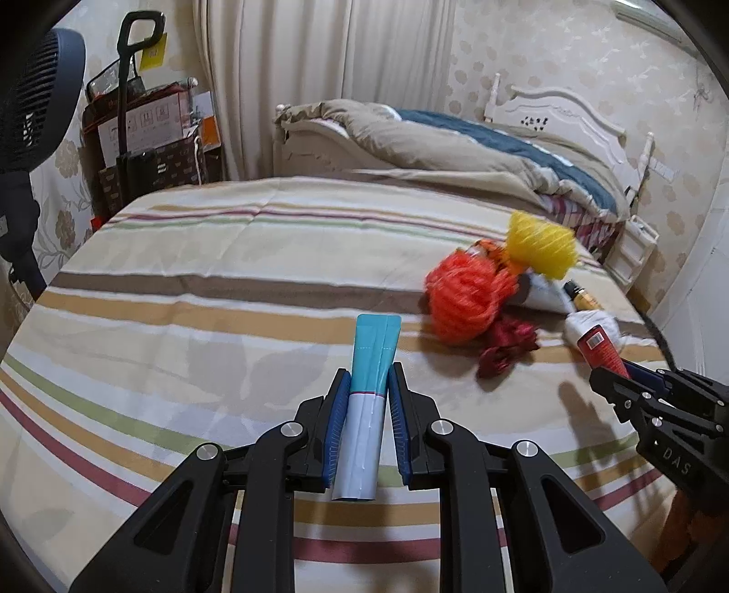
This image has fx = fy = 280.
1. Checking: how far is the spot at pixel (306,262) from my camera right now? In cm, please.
24.1
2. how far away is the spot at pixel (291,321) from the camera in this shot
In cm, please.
19.1
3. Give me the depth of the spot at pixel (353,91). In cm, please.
160.4
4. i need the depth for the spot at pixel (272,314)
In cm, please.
19.3
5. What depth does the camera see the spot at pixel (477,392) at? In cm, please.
16.3
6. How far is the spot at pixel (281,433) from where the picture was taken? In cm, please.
7.4
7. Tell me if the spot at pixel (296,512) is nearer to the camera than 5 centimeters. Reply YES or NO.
NO
